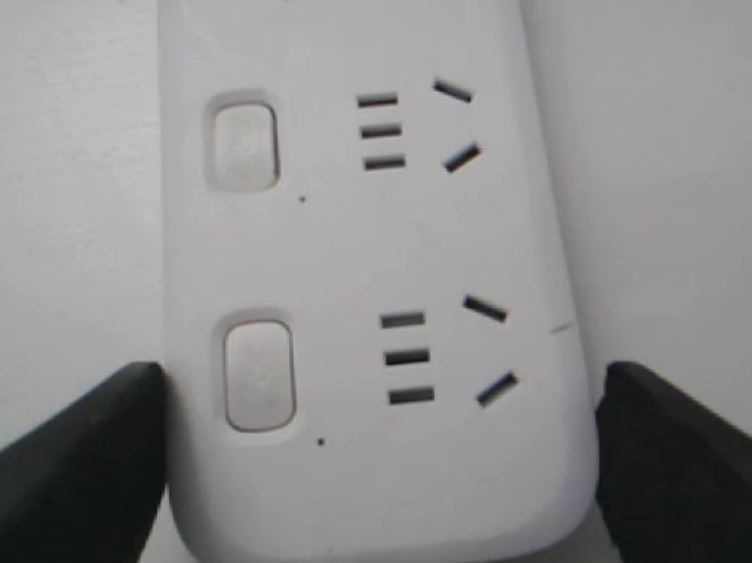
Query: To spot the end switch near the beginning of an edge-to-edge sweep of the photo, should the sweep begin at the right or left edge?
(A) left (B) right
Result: (A)
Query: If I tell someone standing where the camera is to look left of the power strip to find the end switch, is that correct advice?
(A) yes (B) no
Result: (A)
